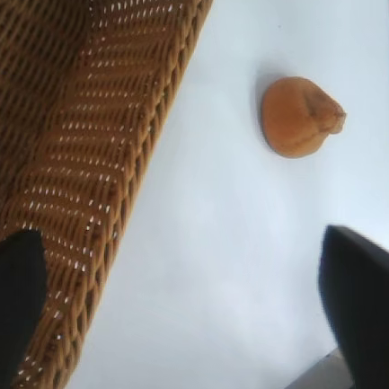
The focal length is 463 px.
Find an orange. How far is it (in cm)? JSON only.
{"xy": [299, 116], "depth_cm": 44.7}
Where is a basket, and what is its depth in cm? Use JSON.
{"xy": [121, 152], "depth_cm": 24.4}
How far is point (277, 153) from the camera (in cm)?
48.8
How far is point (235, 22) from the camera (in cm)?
44.8
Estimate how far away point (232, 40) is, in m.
0.445
